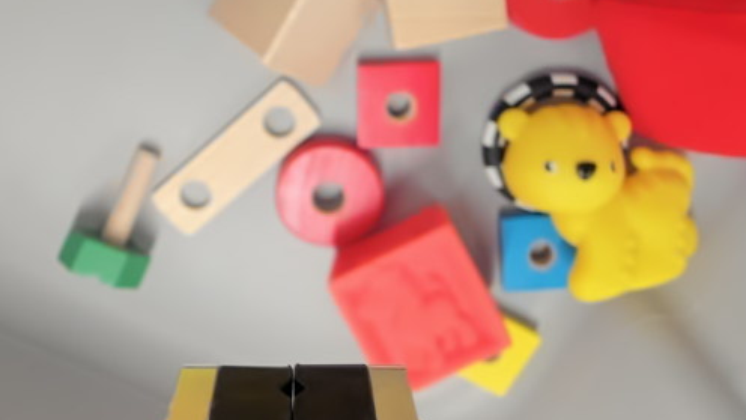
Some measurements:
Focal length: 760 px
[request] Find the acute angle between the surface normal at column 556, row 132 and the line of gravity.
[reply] approximately 52°
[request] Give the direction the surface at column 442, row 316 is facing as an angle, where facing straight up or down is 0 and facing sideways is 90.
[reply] approximately 11°
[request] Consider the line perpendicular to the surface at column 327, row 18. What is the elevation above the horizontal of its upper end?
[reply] approximately 52°
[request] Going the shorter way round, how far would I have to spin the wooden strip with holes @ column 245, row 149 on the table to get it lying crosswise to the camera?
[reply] approximately 40°
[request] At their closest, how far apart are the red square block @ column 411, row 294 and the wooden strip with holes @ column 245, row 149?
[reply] approximately 4 centimeters
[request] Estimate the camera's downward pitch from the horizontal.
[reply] approximately 71°
